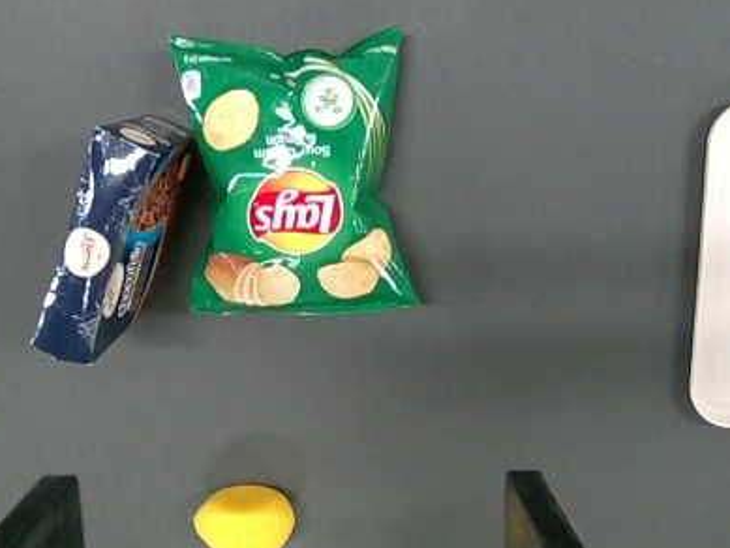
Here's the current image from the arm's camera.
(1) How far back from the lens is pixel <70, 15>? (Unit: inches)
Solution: 19.7 in
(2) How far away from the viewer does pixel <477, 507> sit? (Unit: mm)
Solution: 625 mm
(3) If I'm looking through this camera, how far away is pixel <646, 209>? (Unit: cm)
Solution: 55.0 cm
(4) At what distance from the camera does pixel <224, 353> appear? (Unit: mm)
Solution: 576 mm
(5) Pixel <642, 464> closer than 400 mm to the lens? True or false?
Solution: False
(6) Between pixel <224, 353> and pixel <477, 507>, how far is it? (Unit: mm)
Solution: 251 mm
